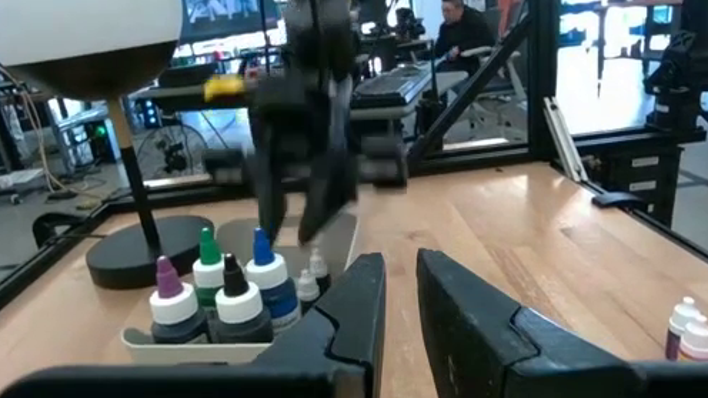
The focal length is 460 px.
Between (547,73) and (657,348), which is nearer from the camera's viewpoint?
(657,348)

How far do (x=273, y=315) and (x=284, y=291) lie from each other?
0.058 feet

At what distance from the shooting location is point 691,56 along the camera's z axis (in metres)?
0.720

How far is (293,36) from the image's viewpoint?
0.378 meters

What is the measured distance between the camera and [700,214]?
2.420 meters

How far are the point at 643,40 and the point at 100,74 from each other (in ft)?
15.424

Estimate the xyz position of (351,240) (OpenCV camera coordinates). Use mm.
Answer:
(-3, 49, 561)

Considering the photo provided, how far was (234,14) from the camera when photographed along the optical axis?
149.2 centimetres

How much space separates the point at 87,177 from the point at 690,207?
174.23 inches

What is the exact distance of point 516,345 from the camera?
63 mm

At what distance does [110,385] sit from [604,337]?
1.317 feet

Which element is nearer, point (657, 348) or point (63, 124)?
point (657, 348)

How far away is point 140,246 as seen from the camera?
0.562 m

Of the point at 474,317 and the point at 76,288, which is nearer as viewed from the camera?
the point at 474,317

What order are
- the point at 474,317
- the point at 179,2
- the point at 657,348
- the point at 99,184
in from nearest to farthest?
1. the point at 474,317
2. the point at 657,348
3. the point at 179,2
4. the point at 99,184

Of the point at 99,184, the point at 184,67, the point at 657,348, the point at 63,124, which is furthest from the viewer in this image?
the point at 63,124

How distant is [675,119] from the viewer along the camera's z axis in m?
0.780

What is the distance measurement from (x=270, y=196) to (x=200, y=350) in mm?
142

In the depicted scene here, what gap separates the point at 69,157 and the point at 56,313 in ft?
14.015

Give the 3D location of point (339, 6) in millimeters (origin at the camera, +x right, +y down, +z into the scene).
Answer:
(-13, -162, 381)

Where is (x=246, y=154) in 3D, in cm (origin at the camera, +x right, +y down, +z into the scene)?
(-9.5, -3.9, 40.6)

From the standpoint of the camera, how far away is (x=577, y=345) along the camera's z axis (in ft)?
0.208

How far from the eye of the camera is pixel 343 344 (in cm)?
6.4
